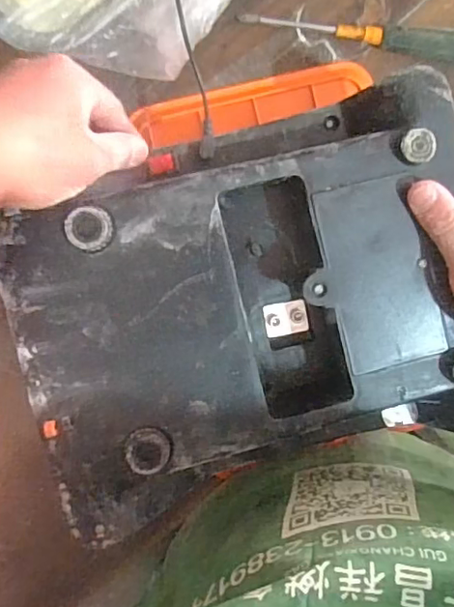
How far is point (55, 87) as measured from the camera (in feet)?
0.92

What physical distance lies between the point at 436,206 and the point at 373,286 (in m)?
0.06

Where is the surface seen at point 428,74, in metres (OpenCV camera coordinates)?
(0.119, -0.136, 0.320)

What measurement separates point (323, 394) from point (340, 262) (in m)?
0.10

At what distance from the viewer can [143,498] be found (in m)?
0.36

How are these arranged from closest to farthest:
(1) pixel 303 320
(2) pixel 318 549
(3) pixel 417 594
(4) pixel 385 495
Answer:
(3) pixel 417 594 → (2) pixel 318 549 → (4) pixel 385 495 → (1) pixel 303 320

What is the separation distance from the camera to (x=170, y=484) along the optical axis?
37.0 centimetres

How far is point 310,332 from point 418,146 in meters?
0.14

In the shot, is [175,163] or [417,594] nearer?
[417,594]

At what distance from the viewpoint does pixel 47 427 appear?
0.34m

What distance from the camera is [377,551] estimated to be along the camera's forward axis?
0.930 feet

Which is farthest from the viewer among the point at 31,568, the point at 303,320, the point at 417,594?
the point at 31,568

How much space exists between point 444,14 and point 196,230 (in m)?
0.28

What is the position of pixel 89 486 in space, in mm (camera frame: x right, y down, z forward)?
(-81, 106, 345)

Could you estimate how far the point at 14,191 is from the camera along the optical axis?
0.890 feet

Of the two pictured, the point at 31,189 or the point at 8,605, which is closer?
the point at 31,189

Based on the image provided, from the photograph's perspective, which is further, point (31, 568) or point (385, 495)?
point (31, 568)

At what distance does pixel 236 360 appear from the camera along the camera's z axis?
340 mm

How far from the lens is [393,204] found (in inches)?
12.92

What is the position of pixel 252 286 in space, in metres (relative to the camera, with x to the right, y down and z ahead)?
(0.017, -0.012, 0.375)

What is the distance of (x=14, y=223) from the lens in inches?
12.63

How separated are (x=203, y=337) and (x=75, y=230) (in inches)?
3.78

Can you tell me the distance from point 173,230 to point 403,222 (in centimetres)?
13.6
